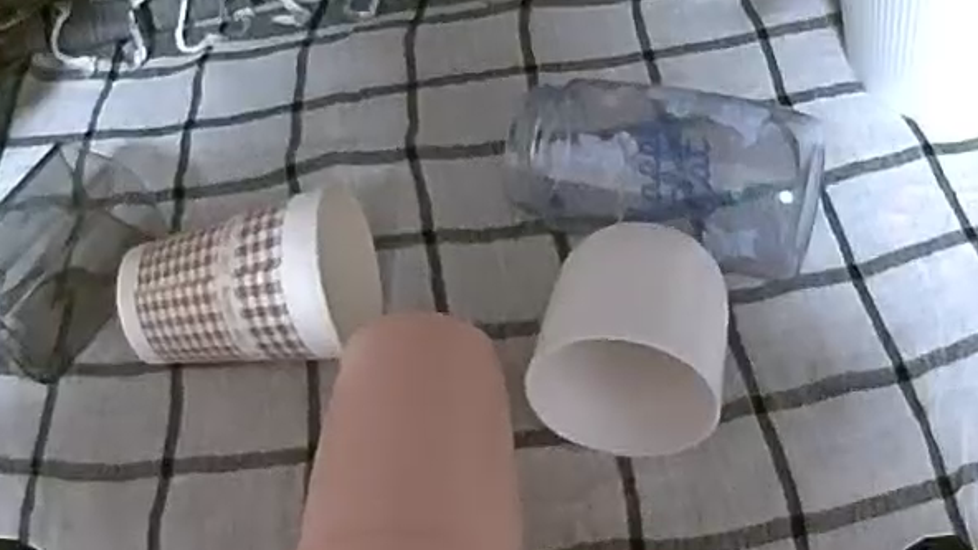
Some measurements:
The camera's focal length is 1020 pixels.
Q: To move the view from the pink cup at 408,502 over to the houndstooth paper cup at 243,279, should the camera pan right or left?
A: left
Q: In the camera image, the pink cup at 408,502 is absent from which side of the white cup at 631,346: right or left?
A: right
Q: Which side of the houndstooth paper cup at 243,279 needs a block so the white cup at 631,346 can't slide sideways into it, left or right, from the camera's view?
A: right
Q: Going from the bottom of the image toward the top, which do you get to later: the white cup at 631,346 or the pink cup at 408,502?
A: the white cup
Q: Trimming the picture strip by strip from its top, does the pink cup at 408,502 survive longer than the houndstooth paper cup at 243,279?
A: yes
